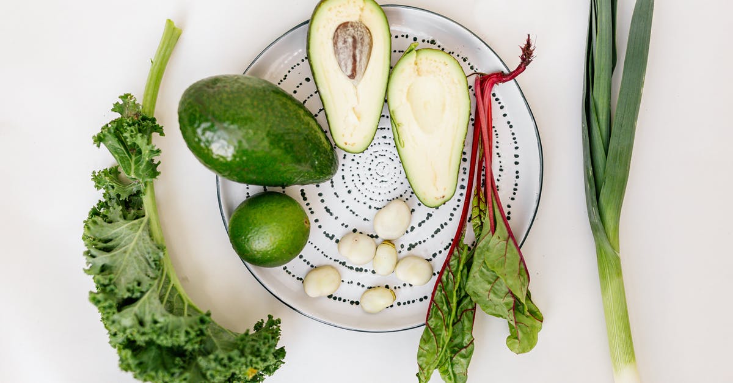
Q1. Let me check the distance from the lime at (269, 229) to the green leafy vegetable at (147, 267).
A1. 9 centimeters.

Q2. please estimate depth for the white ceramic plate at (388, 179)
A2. 46 centimeters.

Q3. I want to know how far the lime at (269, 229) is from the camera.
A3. 41 centimeters.

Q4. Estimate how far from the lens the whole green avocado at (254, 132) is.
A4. 39 centimeters.

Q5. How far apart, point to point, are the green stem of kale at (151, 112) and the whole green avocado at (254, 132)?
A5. 11 centimeters.

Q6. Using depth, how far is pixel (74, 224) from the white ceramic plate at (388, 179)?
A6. 25 centimeters.

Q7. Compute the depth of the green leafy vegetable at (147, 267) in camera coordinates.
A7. 42 centimeters.

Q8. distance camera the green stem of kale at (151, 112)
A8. 45 centimeters.

